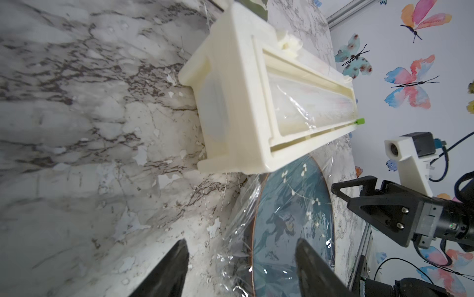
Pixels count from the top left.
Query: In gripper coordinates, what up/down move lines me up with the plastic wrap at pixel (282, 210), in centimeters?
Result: down: 6.7
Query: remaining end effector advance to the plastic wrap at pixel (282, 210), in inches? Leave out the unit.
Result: 3.6
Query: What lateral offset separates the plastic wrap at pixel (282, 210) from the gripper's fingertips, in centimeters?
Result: right: 5.4
